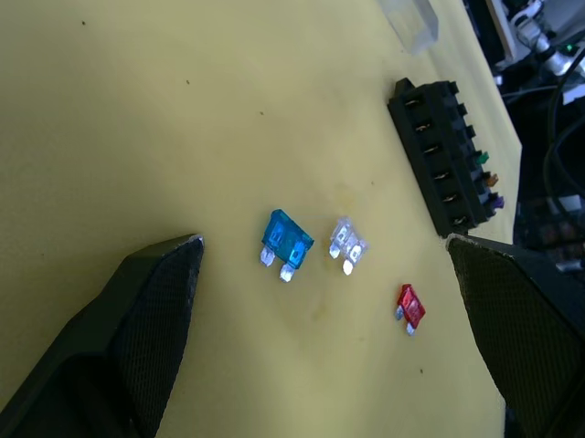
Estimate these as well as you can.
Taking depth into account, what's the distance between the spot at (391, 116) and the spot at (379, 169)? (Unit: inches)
~2.0 inches

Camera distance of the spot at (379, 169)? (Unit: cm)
~18.8 centimetres

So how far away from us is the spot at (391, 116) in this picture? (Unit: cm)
~21.8 centimetres

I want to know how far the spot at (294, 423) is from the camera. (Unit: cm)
~10.2 centimetres

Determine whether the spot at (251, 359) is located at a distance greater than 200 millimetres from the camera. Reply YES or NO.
NO

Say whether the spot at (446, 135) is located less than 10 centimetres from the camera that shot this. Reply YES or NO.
NO

